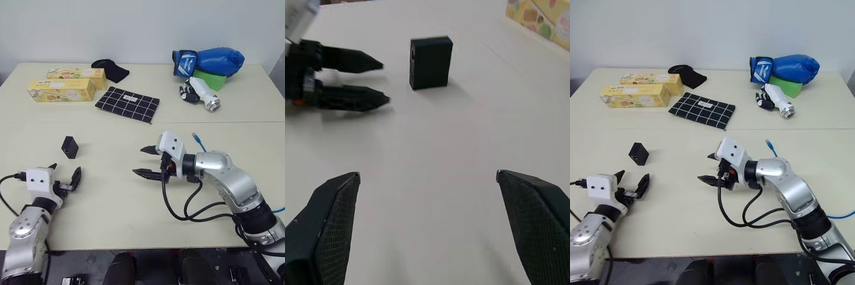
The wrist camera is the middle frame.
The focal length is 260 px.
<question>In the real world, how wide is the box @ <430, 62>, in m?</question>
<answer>0.047 meters</answer>
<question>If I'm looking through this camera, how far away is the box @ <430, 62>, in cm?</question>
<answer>28.8 centimeters</answer>
